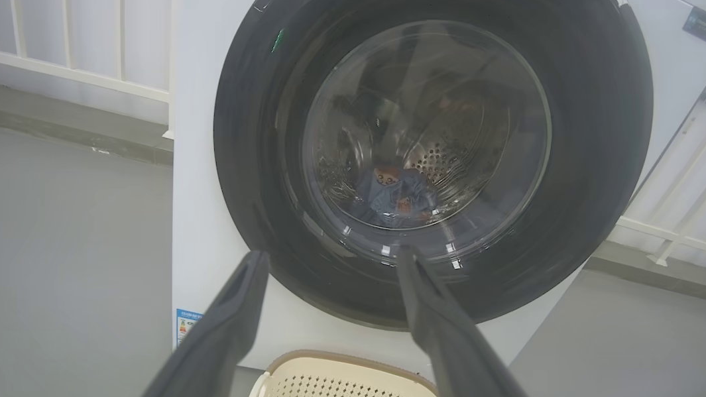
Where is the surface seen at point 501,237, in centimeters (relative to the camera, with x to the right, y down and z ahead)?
(19.0, 5.0, 41.7)

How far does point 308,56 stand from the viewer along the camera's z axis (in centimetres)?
32.4

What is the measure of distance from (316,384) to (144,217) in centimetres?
65.3

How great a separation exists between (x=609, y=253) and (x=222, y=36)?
1.56 meters

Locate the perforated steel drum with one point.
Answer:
(441, 158)

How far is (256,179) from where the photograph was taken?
366 millimetres

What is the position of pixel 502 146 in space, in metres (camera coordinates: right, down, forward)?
(0.184, -0.064, 0.400)

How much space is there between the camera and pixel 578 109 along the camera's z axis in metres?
0.34

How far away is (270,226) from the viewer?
15.27 inches

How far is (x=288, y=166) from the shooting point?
0.38 meters

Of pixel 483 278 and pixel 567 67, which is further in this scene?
pixel 483 278

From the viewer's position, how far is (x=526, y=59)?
325mm

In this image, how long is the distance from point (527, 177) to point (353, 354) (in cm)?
37.7

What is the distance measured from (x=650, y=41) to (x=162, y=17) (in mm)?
1099

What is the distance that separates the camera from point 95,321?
0.56 meters

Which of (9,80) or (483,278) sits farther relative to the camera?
(9,80)

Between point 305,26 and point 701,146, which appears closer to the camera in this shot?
point 305,26

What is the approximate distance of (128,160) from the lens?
1024mm
